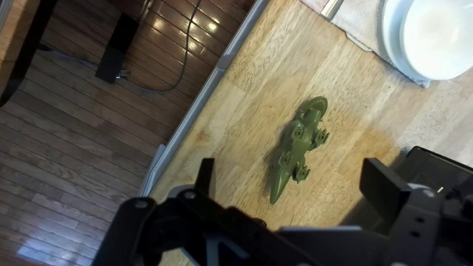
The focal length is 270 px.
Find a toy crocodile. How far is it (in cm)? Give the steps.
Pixel: (297, 151)
Edges: (270, 202), (324, 97)
Size in the image = √((324 − 270)² + (202 − 97)²) = 118 px
True size ≈ 16.7 cm
Depth = focal length × true size ÷ size in the image = 270 × 16.7 ÷ 118 = 38.2 cm
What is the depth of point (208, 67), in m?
1.266
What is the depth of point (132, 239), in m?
0.088
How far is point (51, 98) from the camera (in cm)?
117.2
